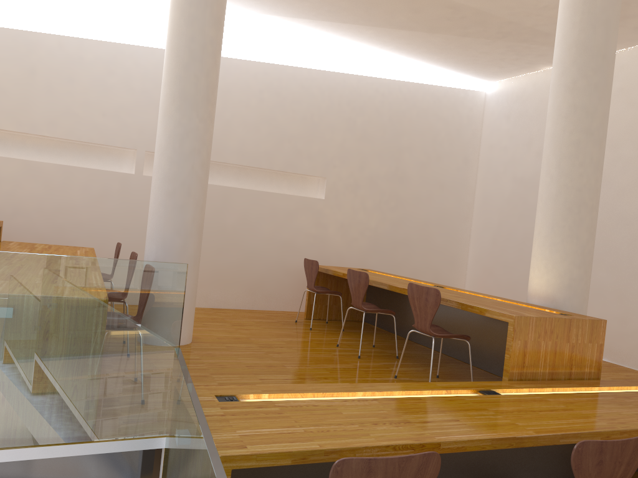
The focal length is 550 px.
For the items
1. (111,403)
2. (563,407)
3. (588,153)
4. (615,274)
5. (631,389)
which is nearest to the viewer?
(111,403)

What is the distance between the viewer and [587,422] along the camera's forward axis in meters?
2.54

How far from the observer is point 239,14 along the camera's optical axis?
597cm

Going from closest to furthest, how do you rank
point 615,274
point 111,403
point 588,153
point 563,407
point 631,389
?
point 111,403, point 563,407, point 631,389, point 588,153, point 615,274

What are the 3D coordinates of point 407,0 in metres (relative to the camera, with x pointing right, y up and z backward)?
(0.83, 2.23, -5.17)

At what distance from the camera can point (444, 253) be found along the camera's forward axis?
7422mm

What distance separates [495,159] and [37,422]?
251 inches

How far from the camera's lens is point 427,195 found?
23.8 ft

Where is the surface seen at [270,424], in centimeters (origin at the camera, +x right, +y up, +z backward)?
(-18, -70, -209)

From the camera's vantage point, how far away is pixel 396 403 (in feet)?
8.29

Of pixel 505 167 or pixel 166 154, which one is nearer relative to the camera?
pixel 166 154

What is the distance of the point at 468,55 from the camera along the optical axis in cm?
644

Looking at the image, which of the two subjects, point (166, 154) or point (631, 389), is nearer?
point (631, 389)

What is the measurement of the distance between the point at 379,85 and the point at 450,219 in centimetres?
201

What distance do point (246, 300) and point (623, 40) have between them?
4.76m

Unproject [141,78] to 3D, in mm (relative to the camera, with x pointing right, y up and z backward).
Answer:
(-1865, 1689, -5793)

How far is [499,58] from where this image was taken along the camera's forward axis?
641 centimetres

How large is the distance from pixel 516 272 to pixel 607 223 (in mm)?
1341

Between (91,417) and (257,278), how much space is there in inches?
162

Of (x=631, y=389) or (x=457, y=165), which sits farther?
(x=457, y=165)

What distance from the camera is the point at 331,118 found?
667cm

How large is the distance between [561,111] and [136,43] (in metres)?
4.30

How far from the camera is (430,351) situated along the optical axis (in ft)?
16.5
